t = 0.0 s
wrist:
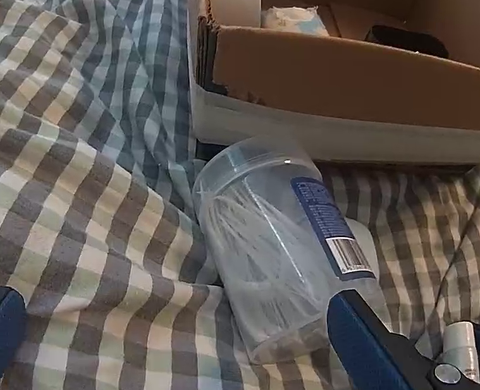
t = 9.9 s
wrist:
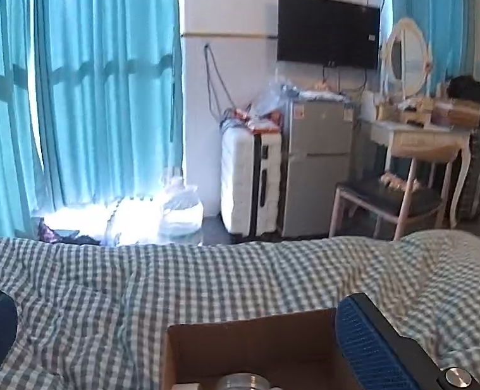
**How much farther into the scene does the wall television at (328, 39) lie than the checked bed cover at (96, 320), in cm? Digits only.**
169.4

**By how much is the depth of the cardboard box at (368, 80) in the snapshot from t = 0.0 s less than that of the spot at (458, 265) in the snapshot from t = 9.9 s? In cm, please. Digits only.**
54.3

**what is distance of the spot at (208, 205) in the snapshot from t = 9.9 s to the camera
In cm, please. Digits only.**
252.4

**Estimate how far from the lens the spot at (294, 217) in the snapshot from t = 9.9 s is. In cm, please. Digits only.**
220.7

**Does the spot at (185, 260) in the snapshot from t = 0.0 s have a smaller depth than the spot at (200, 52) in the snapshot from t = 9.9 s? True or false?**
true

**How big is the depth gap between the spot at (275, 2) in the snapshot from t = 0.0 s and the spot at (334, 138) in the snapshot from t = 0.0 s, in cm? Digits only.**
10.9

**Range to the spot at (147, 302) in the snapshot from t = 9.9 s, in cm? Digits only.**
59.5

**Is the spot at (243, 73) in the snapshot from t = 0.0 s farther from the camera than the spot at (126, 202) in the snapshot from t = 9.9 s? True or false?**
false

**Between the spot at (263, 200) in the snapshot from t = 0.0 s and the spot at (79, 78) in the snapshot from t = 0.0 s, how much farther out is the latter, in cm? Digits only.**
4.6

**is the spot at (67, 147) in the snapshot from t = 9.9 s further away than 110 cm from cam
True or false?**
true

